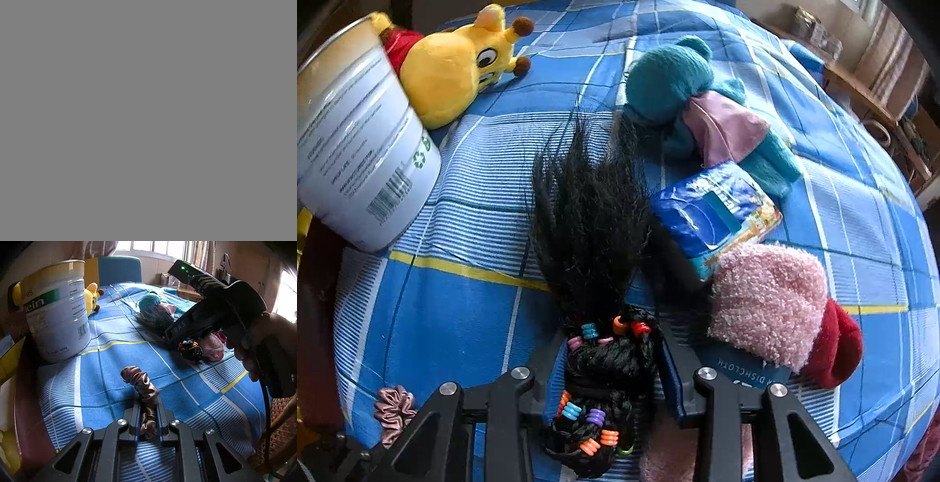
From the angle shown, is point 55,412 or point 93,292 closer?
point 55,412

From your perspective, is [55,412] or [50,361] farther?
[50,361]

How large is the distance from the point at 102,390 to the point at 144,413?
0.062 m

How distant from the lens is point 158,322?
0.727ft

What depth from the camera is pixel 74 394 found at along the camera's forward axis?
0.119 metres

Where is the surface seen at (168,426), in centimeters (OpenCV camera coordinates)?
(1.5, 4.0, 7.5)

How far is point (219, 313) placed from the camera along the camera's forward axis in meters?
0.080

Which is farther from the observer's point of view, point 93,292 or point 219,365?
point 93,292

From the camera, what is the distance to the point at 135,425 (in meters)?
0.075

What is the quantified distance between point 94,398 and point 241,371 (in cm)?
26.3

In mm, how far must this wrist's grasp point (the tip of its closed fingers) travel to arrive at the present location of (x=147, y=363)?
61

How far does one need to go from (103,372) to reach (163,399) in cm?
8.7

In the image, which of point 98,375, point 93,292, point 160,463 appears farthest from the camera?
point 93,292

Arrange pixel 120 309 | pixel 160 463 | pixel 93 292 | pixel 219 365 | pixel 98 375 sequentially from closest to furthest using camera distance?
pixel 160 463 < pixel 98 375 < pixel 219 365 < pixel 93 292 < pixel 120 309

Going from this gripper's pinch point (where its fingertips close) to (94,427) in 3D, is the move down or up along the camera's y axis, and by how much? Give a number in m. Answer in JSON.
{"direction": "down", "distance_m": 0.020}

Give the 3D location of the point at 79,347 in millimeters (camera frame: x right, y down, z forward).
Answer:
(-122, -43, 178)

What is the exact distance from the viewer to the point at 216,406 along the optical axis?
0.120 metres

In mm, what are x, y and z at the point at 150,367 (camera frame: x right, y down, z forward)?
(5, -4, 165)

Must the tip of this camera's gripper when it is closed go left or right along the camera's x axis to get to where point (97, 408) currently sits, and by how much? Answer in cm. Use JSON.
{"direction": "left", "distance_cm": 5.5}

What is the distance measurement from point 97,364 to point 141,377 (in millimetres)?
90

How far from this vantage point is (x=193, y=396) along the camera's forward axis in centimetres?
13.4

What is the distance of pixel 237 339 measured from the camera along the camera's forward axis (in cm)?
9.1

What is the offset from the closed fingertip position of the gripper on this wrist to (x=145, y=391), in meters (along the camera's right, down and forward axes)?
(-0.001, -0.015, -0.024)

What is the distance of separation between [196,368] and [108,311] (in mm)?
324

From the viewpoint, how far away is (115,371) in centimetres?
15.3

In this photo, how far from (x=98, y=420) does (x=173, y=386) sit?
3.86 inches

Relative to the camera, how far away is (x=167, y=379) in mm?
151
